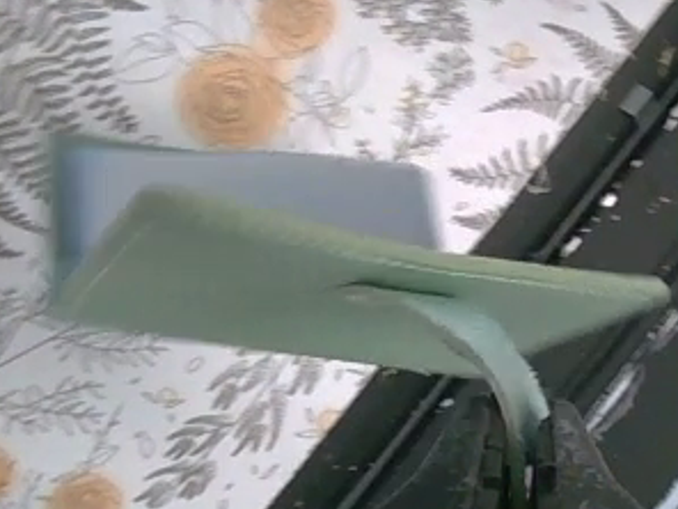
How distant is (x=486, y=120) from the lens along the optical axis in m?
0.411

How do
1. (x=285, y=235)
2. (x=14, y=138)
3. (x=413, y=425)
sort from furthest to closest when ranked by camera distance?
(x=413, y=425) → (x=14, y=138) → (x=285, y=235)

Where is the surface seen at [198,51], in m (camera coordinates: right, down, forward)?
(-0.051, -0.077, 0.395)

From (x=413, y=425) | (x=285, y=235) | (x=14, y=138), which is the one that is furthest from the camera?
(x=413, y=425)

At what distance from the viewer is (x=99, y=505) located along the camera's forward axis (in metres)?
0.424

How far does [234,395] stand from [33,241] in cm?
9.7

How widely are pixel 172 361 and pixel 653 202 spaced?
21.6 cm

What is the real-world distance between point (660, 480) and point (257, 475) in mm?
187

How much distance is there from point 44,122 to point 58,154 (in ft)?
0.041

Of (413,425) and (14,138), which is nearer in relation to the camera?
(14,138)

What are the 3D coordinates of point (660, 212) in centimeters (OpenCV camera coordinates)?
(14.4, -1.9, 42.6)

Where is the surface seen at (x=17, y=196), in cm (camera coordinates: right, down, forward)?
(-11.7, -2.1, 39.8)

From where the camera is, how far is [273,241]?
0.531 ft

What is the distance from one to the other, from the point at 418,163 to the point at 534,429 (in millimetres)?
292

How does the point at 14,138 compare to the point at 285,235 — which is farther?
the point at 14,138

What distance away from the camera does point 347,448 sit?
1.417ft

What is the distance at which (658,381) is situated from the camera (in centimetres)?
43.7

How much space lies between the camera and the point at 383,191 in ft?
1.341

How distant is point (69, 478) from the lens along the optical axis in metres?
0.420

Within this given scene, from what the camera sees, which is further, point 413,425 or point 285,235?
point 413,425

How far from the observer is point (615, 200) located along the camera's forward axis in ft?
1.385

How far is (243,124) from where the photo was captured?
0.401 meters

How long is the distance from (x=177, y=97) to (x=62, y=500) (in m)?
0.169
